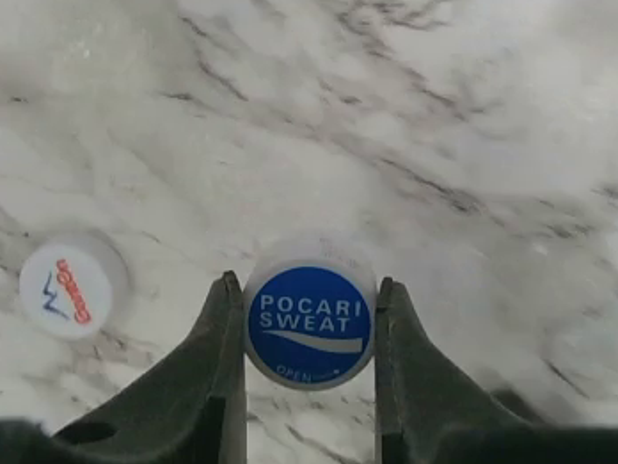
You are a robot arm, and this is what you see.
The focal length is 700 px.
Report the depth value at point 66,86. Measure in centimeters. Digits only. 21.6
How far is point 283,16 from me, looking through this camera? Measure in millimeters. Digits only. 200
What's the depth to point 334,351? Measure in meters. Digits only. 0.131
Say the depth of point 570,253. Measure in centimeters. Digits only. 20.4
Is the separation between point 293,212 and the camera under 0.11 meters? nope
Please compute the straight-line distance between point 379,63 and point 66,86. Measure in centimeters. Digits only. 9.6
